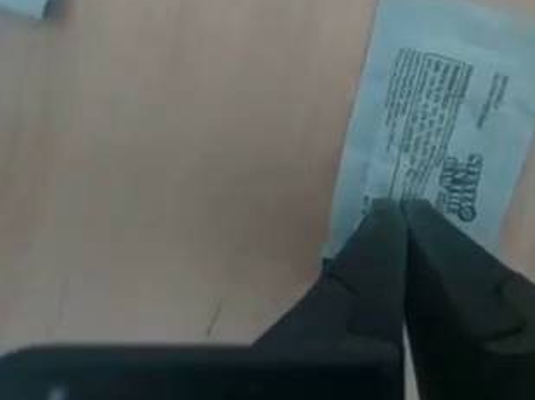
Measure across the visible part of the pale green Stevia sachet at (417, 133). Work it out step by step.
Physical size ≈ 2.9 cm
Edge pixels: (349, 117), (524, 159)
Size in pixels = √((524 - 349)² + (159 - 117)²) = 180 px
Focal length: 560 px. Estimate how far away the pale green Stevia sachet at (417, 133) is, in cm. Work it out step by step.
Depth = focal length × physical size / size in pixels = 560 × 2.9 / 180 = 9.0 cm
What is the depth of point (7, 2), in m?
0.078
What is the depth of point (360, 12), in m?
0.083
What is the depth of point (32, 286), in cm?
8.5
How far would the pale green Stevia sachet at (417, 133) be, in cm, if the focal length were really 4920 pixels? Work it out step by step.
Depth = focal length × physical size / size in pixels = 4920 × 2.9 / 180 = 79.3 cm
